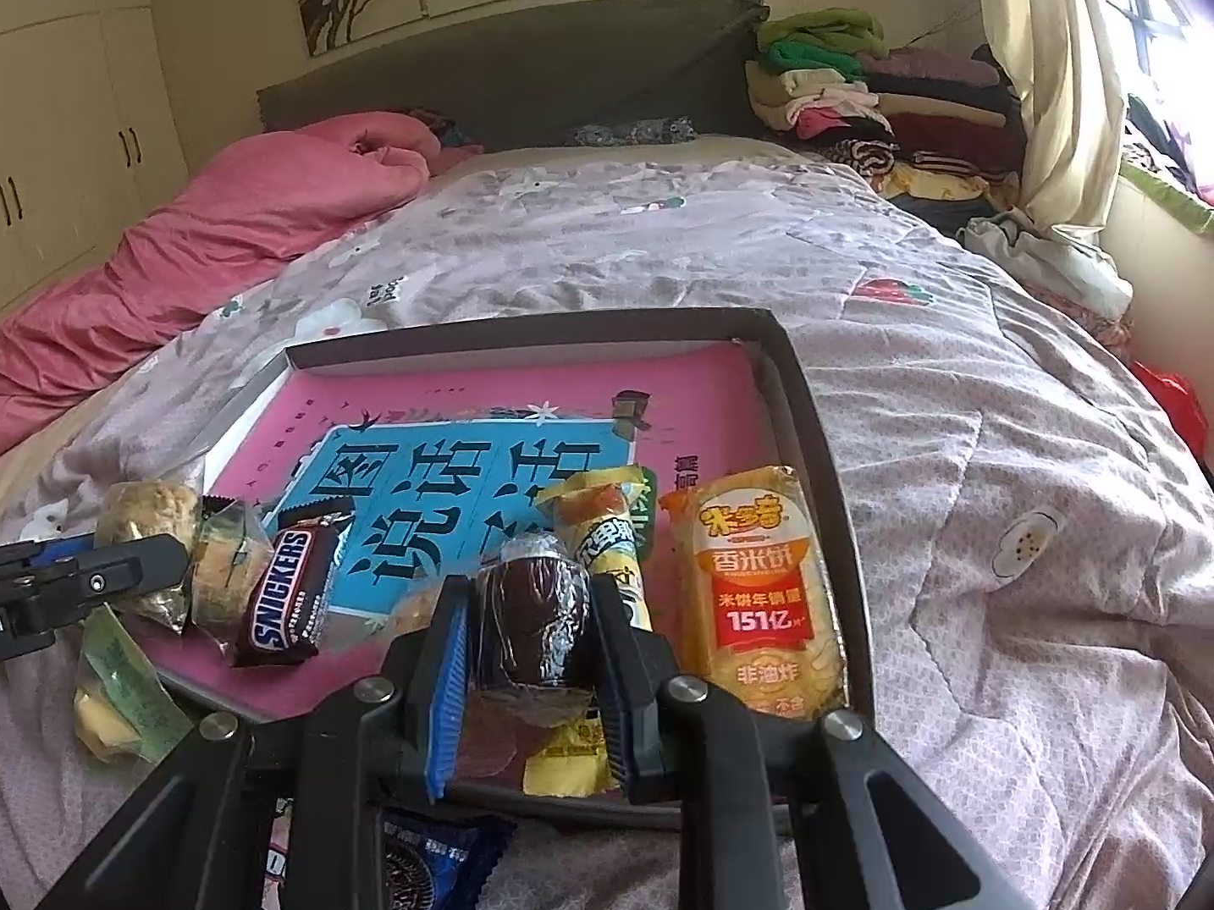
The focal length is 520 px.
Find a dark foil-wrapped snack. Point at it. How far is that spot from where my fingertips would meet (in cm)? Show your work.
Where the fingertips would meet: pixel (537, 599), depth ~ 12.9 cm
Dark foil-wrapped snack: pixel (536, 591), depth ~ 10.3 cm
Forward = object depth - fingertip depth = 10.3 - 12.9 = -2.6 cm
Right of the fingertips ~ 0.0 cm
Down from the fingertips ~ -0.9 cm
Total distance = sqrt(forward**2 + right**2 + down**2) = sqrt((-2.6)**2 + 0.0**2 + (-0.9)**2) = 2.8 cm
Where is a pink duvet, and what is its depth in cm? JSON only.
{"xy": [277, 194], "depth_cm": 64.3}
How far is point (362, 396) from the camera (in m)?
0.30
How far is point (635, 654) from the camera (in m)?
0.09
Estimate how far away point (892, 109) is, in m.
1.01
